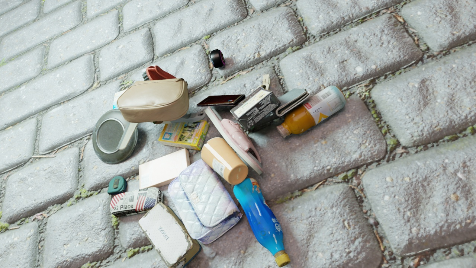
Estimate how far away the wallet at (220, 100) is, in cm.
101.7
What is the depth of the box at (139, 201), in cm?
96.5
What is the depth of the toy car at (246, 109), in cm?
97.8
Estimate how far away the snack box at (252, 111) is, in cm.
90.5
